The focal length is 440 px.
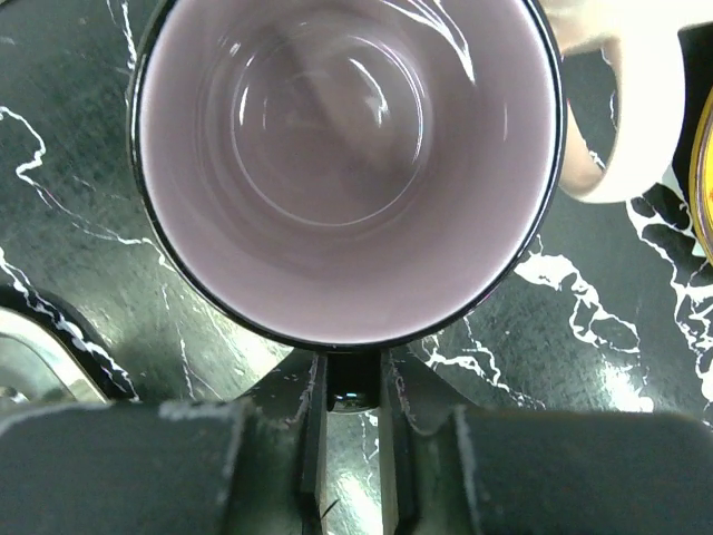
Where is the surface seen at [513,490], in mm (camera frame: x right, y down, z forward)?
(11, 15, 30)

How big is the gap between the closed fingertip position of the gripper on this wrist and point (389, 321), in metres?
0.05

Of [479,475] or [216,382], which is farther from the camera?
[216,382]

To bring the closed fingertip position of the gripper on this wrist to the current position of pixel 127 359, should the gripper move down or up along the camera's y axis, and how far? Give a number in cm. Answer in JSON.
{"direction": "down", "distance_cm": 2.1}

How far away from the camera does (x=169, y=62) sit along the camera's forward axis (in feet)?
0.28

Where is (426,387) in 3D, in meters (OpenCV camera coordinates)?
(0.013, 0.023, 0.087)

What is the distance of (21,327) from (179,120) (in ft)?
0.47

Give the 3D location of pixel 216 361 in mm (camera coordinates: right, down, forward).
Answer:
(-67, 41, 202)

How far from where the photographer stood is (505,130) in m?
0.10

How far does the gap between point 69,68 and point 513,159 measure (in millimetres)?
162

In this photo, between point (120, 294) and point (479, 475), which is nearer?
point (479, 475)

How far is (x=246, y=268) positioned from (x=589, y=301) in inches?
6.55

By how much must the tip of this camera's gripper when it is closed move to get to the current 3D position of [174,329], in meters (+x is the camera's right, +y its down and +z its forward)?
(-0.082, 0.006, 0.046)

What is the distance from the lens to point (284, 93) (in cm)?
12.7

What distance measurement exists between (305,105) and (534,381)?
16.8 cm

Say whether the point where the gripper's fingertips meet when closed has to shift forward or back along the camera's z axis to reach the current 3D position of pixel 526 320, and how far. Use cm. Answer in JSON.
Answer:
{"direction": "forward", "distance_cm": 5.4}

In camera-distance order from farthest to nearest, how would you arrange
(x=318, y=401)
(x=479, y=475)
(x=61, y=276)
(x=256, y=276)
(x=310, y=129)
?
1. (x=61, y=276)
2. (x=310, y=129)
3. (x=256, y=276)
4. (x=318, y=401)
5. (x=479, y=475)

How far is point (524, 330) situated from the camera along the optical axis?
20.5 centimetres

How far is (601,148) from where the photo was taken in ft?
0.59

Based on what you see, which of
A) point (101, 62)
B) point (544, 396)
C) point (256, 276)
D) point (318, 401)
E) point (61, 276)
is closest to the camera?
point (318, 401)

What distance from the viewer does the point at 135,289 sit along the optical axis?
0.19 m

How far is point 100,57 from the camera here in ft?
0.52

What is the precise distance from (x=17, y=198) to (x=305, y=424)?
175 millimetres

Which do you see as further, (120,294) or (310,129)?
(120,294)

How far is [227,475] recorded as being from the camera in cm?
3.7

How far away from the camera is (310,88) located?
0.425 feet

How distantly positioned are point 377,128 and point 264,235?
1.89 inches
